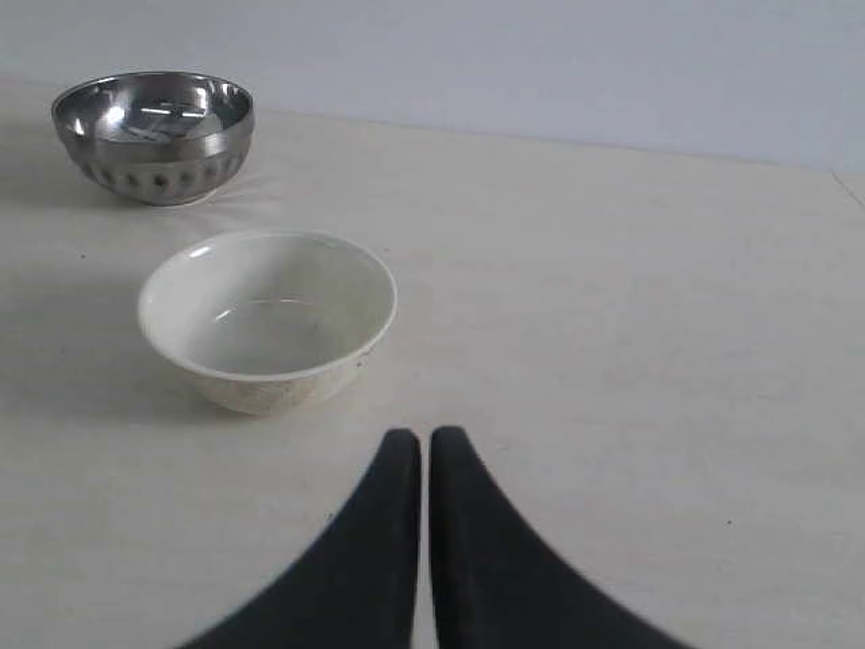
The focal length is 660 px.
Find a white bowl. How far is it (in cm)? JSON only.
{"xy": [268, 318], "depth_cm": 40.0}
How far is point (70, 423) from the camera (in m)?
0.333
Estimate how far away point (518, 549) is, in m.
0.078
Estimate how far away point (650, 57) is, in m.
0.628
